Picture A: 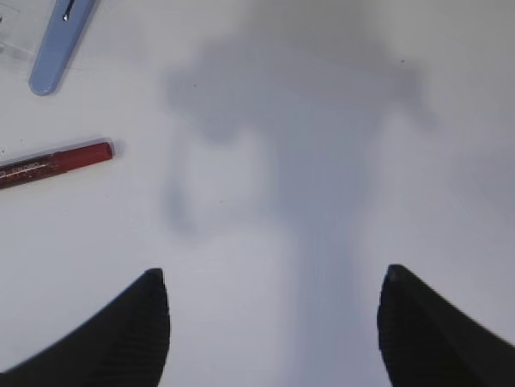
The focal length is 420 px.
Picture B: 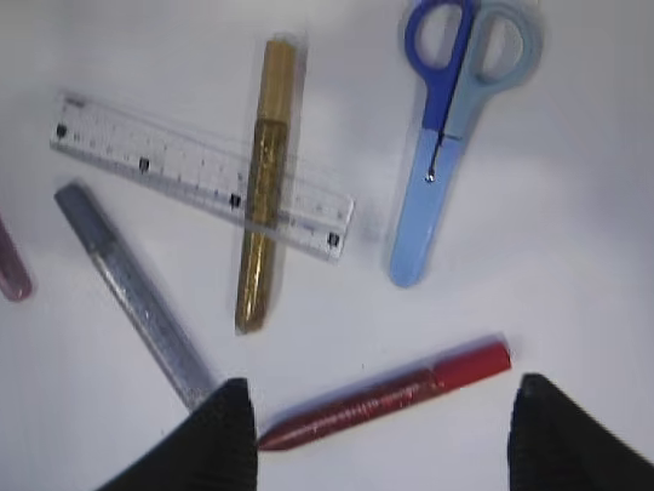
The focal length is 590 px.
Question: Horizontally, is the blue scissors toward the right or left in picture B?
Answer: Right

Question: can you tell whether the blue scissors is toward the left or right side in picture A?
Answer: Left

